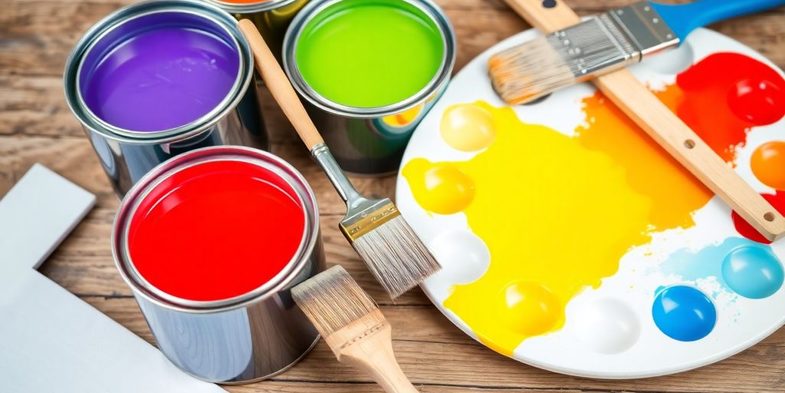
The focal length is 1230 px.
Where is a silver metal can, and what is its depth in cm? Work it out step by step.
Pixel: (238, 318)
Endpoints: (194, 151), (251, 380)
Size in pixels = √((251 − 194)² + (380 − 151)²) = 236 px
Actual size ≈ 12.6 cm
Distance from the camera = focal length × actual size / size in pixels = 1230 × 12.6 / 236 = 65.7 cm
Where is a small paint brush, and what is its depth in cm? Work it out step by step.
Pixel: (361, 213)
Endpoints: (238, 24), (413, 286)
Size in pixels = √((413 − 238)² + (286 − 24)²) = 315 px
Actual size ≈ 17.3 cm
Distance from the camera = focal length × actual size / size in pixels = 1230 × 17.3 / 315 = 67.6 cm
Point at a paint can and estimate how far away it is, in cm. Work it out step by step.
Pixel: (218, 262)
Endpoints: (201, 149), (246, 382)
Size in pixels = √((246 − 201)² + (382 − 149)²) = 237 px
Actual size ≈ 12.9 cm
Distance from the camera = focal length × actual size / size in pixels = 1230 × 12.9 / 237 = 66.9 cm
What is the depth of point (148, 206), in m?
0.677
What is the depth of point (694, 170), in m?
0.730
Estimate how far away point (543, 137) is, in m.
0.760
